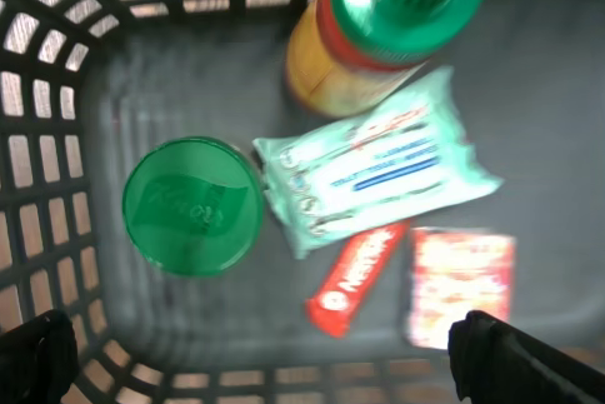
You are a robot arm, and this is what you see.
Depth estimate for the green lid @ (193,207), please. Answer in mm. Reply in plain English.

The depth is 185 mm.

Depth estimate for the bottle @ (393,8), please. Answer in mm. Reply in plain English.

The depth is 106 mm.

Check whether the green lid @ (193,207) measures more than 30 mm from side to side. Return a boolean.

true

